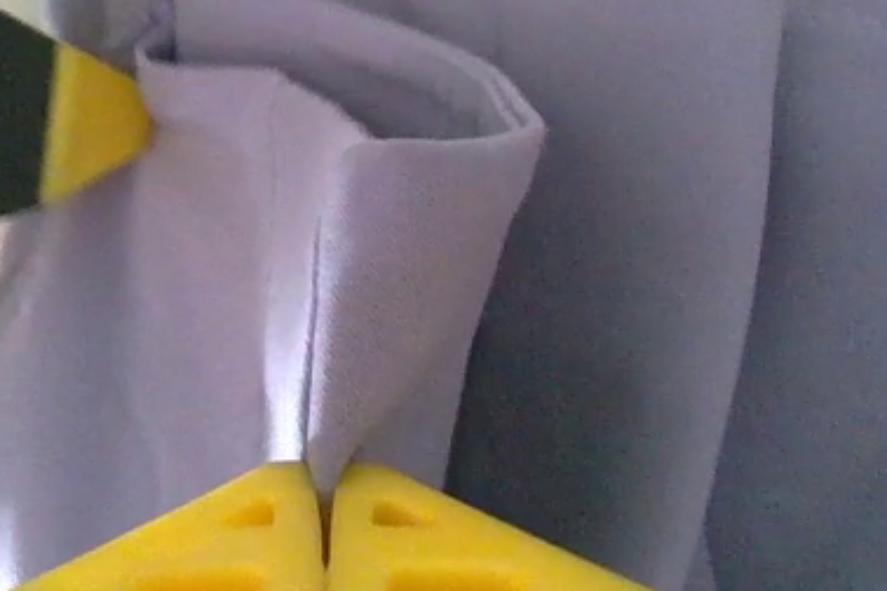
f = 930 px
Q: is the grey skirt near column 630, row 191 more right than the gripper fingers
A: Yes
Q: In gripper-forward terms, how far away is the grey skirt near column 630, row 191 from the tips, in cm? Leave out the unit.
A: 7.5
